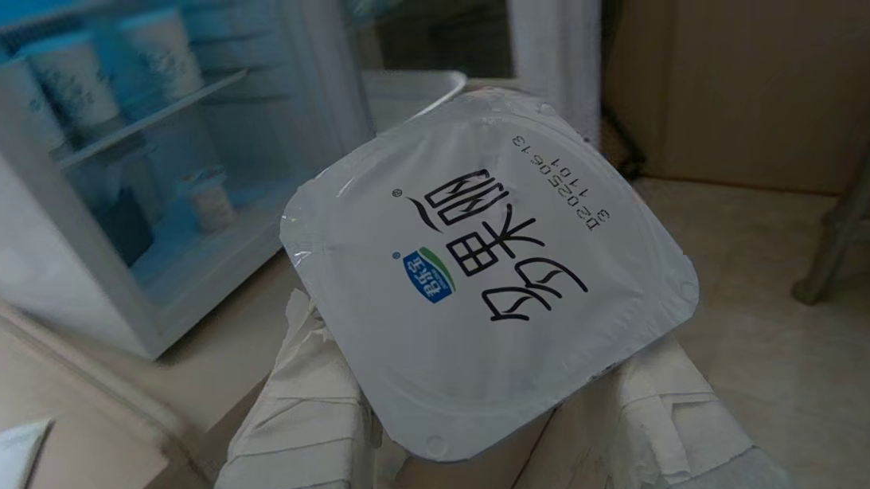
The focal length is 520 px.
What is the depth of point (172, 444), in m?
0.45
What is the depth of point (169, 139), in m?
0.74
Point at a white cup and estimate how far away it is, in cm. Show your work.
Position in the image: (62, 56)
Endpoints: (51, 96), (98, 62)
Span in pixels = √((98 − 51)² + (96 − 62)²) = 58 px
True span ≈ 6.4 cm
Depth = focal length × true span / span in pixels = 520 × 6.4 / 58 = 57.4 cm
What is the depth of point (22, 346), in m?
0.57
